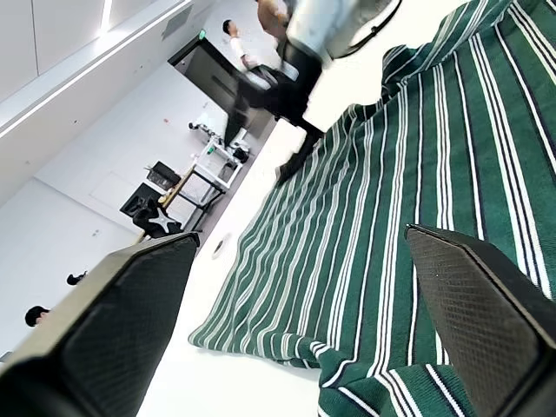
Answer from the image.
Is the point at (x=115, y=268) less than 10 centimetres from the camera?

Yes

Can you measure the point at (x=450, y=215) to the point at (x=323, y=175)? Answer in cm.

21.6 centimetres

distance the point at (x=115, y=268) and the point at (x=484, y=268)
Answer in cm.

8.7 centimetres

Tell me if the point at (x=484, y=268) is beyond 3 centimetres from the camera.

Yes

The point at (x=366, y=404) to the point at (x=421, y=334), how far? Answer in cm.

5.2 centimetres

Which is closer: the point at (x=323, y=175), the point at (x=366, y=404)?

The point at (x=366, y=404)

